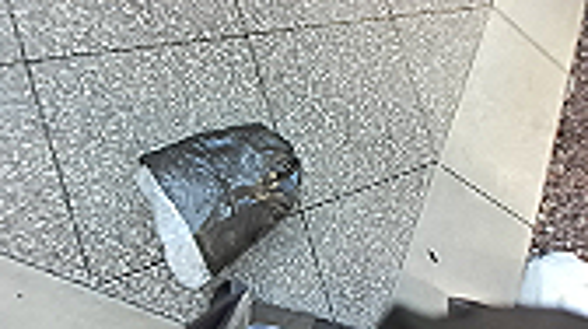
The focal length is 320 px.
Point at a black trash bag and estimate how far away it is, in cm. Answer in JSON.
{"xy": [225, 173], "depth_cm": 72.7}
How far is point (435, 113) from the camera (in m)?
1.23
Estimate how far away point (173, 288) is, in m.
0.78
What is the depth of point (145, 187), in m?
0.72
